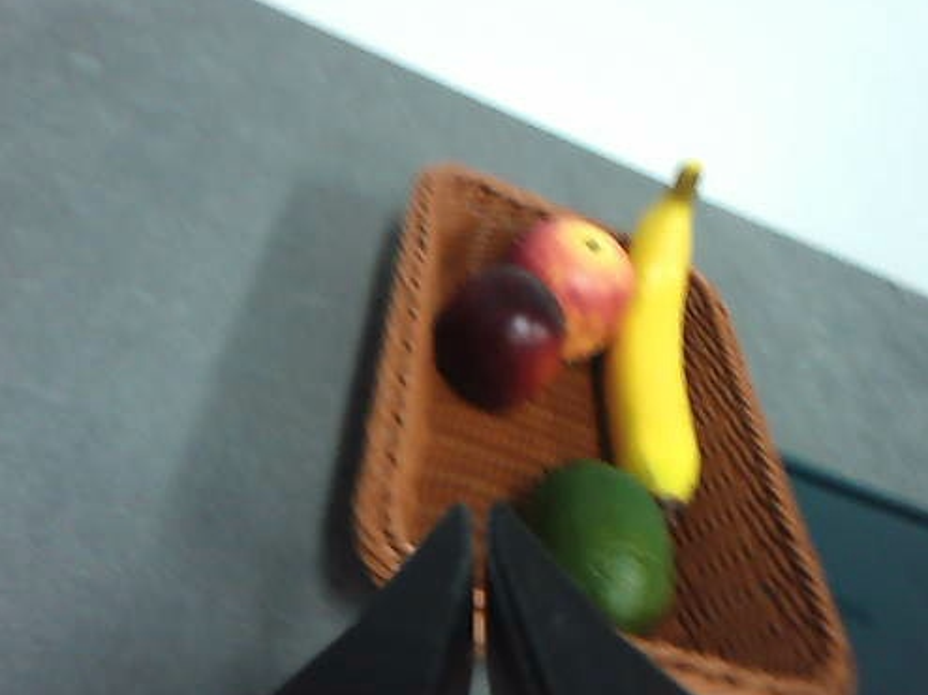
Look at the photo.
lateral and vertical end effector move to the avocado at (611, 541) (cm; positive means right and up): (4.6, -11.0)
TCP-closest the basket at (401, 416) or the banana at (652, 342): basket
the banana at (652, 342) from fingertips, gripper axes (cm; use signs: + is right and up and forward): (8.8, -9.2, 30.3)
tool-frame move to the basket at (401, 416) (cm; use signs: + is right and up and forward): (-3.0, -6.8, 17.1)
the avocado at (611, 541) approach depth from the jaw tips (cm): 15.5
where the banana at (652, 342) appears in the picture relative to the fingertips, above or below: above
